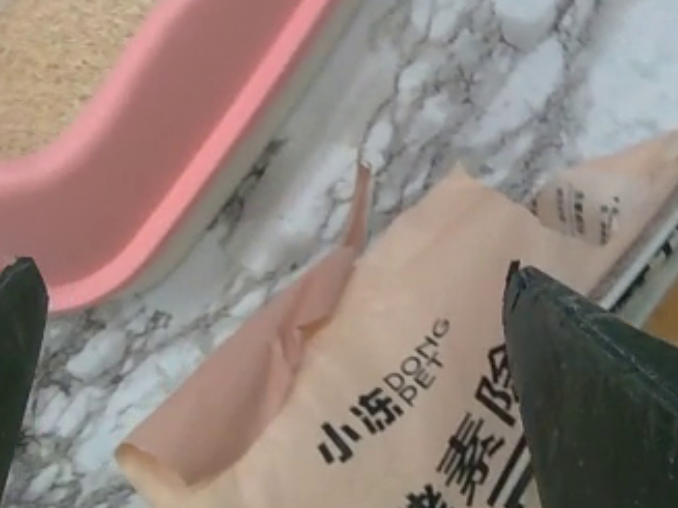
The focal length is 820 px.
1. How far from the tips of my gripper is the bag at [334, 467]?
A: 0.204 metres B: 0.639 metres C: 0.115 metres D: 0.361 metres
C
